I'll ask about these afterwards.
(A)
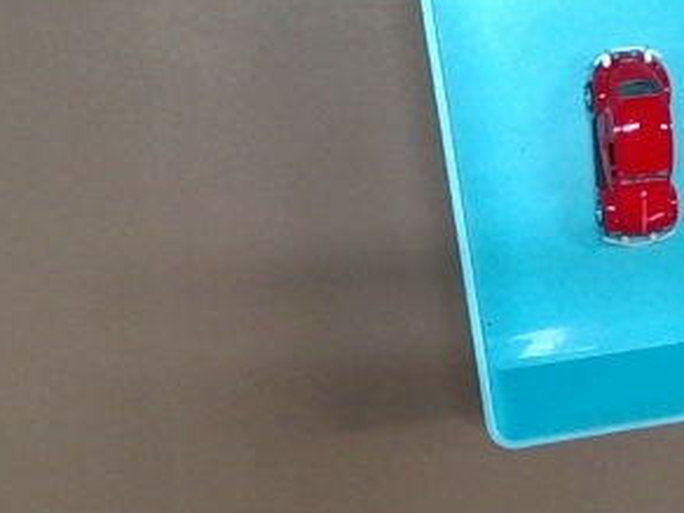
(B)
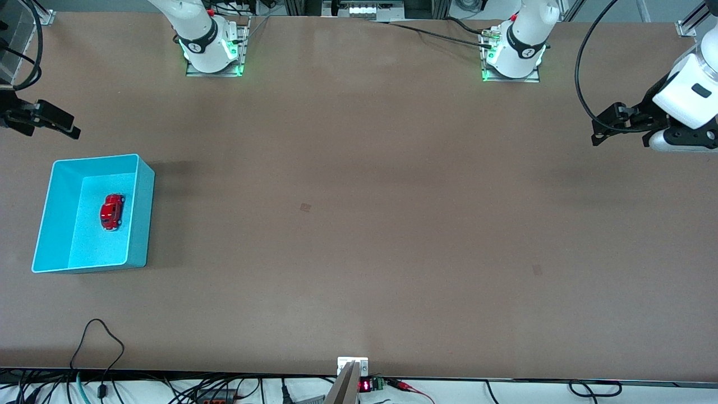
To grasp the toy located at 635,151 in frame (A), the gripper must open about 4.3 cm.
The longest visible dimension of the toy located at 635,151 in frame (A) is 10.9 cm.
